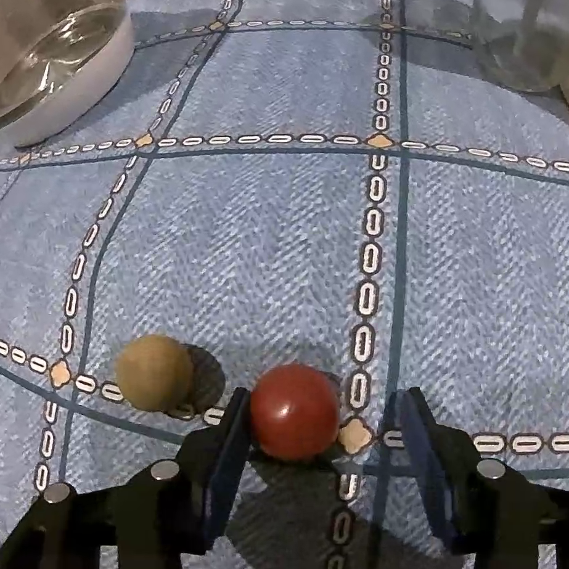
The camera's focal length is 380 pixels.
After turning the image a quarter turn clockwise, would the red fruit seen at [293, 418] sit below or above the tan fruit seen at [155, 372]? Below.
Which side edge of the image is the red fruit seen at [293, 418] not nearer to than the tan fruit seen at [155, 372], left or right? Left.
